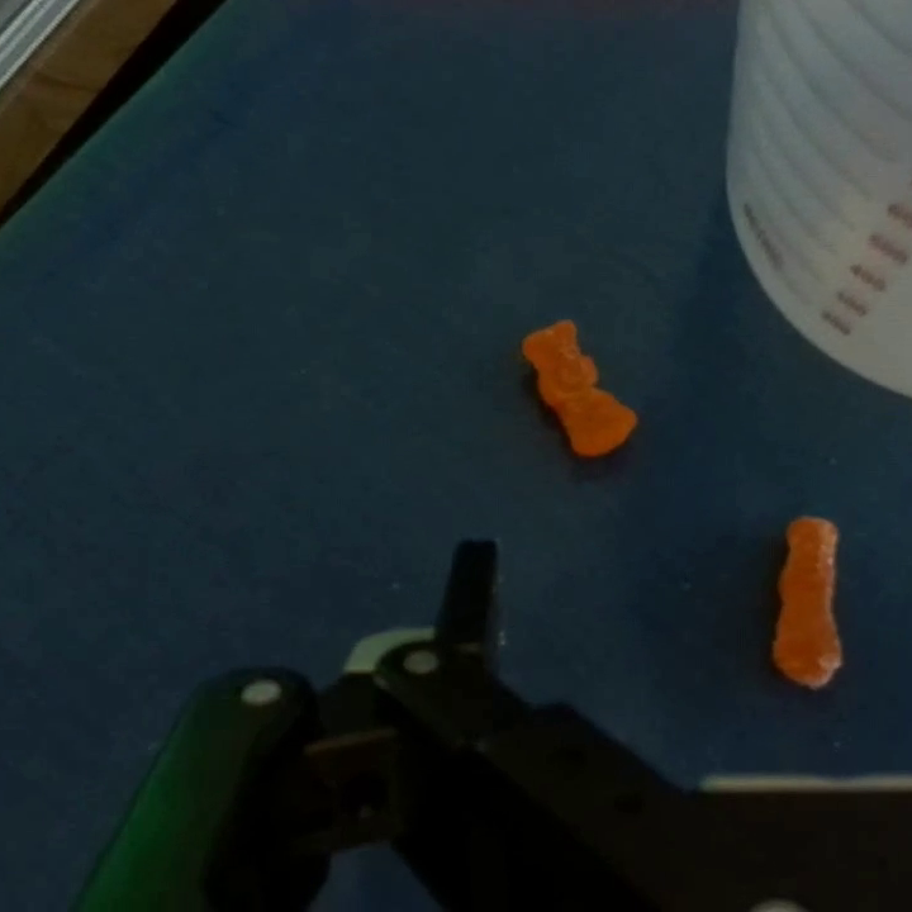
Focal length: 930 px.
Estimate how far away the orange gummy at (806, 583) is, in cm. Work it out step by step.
True span ≈ 3.2 cm
Edge pixels: (806, 517), (806, 687)
Apparent span = 687 − 517 = 170 px
Distance from the camera = focal length × true span / apparent span = 930 × 3.2 / 170 = 17.5 cm
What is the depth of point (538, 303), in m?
0.194
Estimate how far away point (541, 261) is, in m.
0.197
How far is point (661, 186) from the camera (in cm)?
20.2
